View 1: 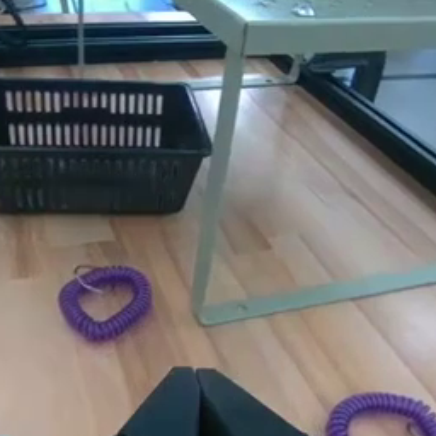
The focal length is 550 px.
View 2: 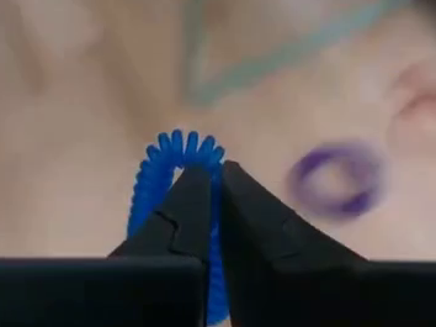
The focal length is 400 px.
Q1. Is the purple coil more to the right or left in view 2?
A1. Right

